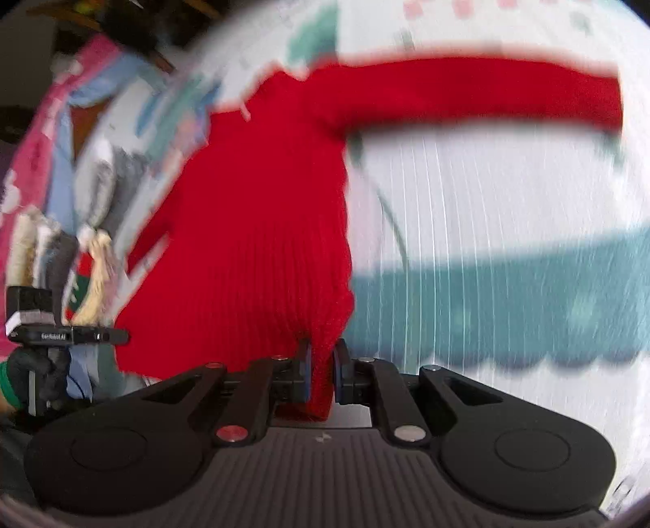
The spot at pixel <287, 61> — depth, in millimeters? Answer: 354 millimeters
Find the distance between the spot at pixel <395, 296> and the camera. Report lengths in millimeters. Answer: 182 millimeters
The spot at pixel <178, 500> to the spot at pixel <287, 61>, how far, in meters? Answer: 0.470 meters
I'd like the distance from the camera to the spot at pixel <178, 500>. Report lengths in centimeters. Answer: 3.3 centimeters
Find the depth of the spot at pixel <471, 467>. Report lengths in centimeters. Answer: 4.2 centimeters
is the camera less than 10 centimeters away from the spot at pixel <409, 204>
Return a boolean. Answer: False
